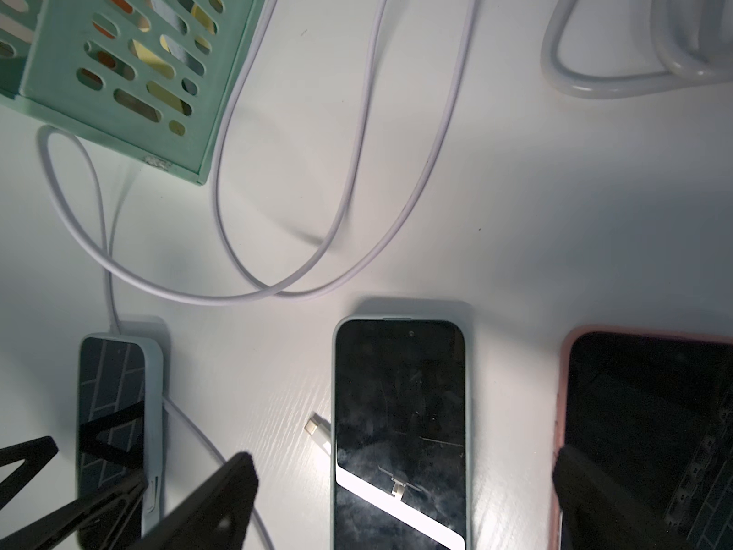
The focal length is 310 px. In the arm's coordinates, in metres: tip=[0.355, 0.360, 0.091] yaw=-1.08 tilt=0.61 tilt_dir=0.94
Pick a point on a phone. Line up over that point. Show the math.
Phone: pixel (400, 417)
Going straight down, the gripper lands at: (435, 401)
Error right in the picture ≈ -0.019 m
Error up in the picture ≈ -0.009 m
Picture right, in the arm's axes = (cos(yaw), sin(yaw)) = (cos(-1.08), sin(-1.08)) = (0.471, -0.882)
Picture up, in the arm's axes = (-sin(yaw), cos(yaw)) = (0.882, 0.471)
Move = error right * picture right + error up * picture up = -0.019 * (0.471, -0.882) + (-0.009) * (0.882, 0.471) = (-0.017, 0.013) m
Target = tip + move = (0.355, 0.360) + (-0.017, 0.013) = (0.338, 0.373) m
Distance to move = sqrt((-0.017)^2 + 0.013^2) = 0.021 m
Lined up before moving (within 0.02 m)? 0.021 >= 0.02, so no
